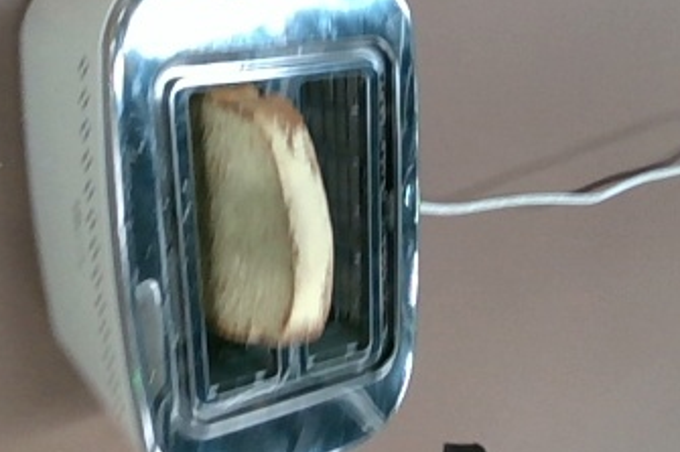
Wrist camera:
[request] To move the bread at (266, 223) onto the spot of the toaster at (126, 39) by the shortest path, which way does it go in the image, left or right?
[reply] left
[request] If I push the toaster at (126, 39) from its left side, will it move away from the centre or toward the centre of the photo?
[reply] toward the centre
